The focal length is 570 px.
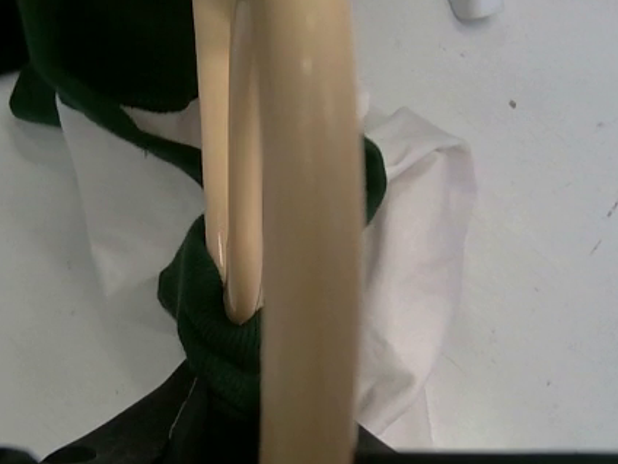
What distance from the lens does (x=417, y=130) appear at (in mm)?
406

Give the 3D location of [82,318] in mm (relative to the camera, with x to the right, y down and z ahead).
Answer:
(-154, 59, 375)

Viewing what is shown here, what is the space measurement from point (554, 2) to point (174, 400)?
20.38 inches

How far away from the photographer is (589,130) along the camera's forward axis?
0.477m

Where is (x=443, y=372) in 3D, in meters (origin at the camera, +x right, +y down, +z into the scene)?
(0.095, 0.100, 0.402)

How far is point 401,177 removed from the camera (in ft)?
1.255

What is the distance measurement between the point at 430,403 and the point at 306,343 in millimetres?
364

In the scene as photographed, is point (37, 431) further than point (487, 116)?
No

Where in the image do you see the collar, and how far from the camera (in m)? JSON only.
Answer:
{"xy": [220, 327], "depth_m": 0.106}

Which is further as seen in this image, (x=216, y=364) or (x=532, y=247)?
(x=532, y=247)

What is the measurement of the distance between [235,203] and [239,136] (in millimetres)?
15

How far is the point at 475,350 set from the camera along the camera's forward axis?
41.1cm

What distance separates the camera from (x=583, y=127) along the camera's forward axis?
1.564 feet

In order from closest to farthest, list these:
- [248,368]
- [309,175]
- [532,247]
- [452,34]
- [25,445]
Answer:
[309,175] → [248,368] → [25,445] → [532,247] → [452,34]

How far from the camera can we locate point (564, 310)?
1.411 ft

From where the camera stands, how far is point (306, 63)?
0.186 ft

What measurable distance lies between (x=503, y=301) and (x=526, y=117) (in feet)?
0.496

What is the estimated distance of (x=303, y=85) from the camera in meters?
0.057
